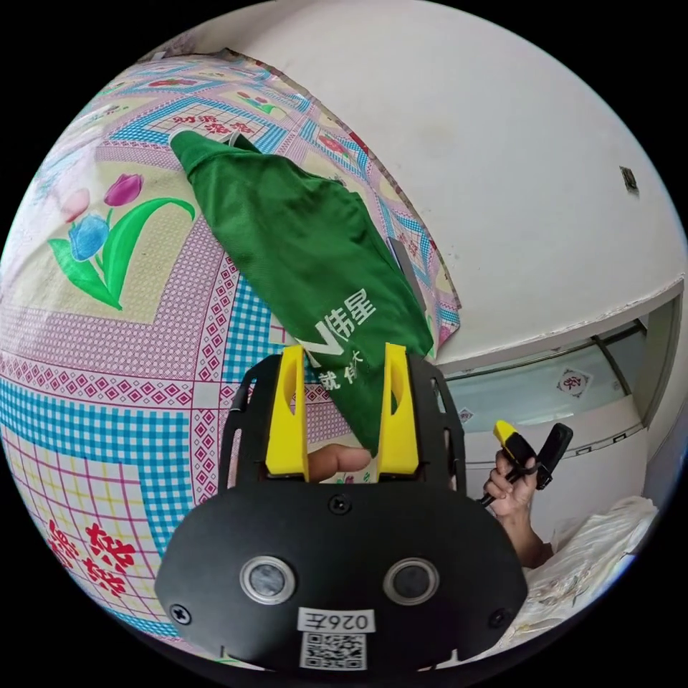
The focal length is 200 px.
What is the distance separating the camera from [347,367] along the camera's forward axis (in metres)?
0.233

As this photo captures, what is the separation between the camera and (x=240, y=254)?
0.165m

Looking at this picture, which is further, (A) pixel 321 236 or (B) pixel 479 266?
(B) pixel 479 266

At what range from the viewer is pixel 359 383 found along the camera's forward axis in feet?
0.804

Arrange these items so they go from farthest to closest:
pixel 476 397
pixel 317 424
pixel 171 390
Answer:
pixel 476 397, pixel 317 424, pixel 171 390

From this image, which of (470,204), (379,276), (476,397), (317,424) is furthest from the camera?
(476,397)

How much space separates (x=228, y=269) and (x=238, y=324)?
57 mm

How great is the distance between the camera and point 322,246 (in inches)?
9.53

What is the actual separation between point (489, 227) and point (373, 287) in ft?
1.956

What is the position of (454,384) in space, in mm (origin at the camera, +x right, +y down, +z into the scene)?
(1352, 449, 2306)

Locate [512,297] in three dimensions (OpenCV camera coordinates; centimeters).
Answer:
(63.5, -19.4, 59.9)

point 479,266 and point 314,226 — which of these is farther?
point 479,266

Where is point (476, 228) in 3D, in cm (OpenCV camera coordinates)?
(45.0, -41.7, 53.9)

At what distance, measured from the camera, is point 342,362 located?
227 mm

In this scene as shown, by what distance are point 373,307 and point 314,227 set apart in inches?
5.55

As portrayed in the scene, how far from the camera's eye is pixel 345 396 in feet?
0.758

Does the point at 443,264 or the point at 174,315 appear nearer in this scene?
the point at 174,315

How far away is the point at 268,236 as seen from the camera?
181mm

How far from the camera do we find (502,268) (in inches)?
22.32

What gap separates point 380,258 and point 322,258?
0.428ft

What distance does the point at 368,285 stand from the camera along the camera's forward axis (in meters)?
0.291

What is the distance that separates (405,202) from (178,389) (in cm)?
79.5

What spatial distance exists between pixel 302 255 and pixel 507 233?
0.731 meters
